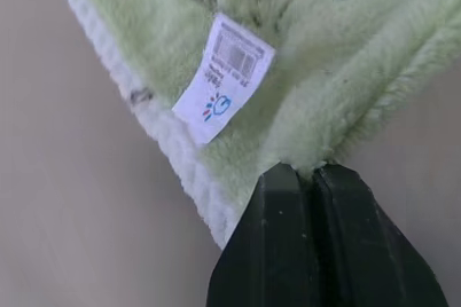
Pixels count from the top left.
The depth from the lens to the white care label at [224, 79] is 4.8 inches.
